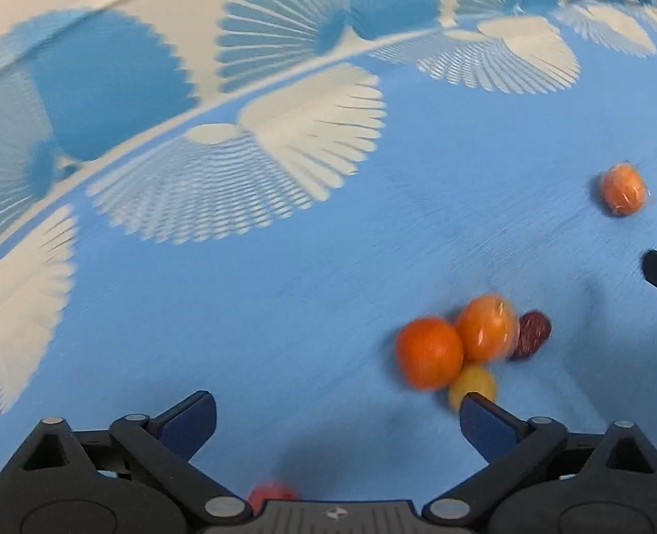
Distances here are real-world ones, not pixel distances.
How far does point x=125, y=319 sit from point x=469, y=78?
35.5 cm.

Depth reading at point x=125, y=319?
22.9 cm.

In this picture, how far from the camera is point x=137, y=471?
6.9 cm.

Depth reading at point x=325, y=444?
17.8 cm.

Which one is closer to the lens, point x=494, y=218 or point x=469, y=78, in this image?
Point x=494, y=218.

